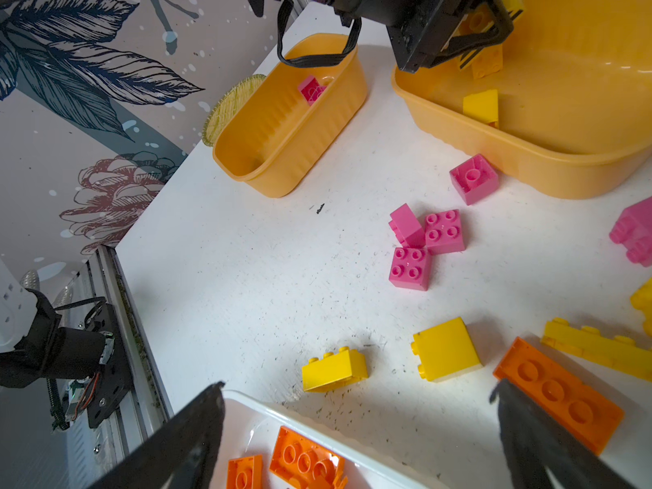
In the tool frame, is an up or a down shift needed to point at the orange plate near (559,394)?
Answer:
down
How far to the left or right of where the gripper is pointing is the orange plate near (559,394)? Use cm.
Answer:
right: 13.0 centimetres
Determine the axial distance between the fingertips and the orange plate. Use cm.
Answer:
~5.3 centimetres
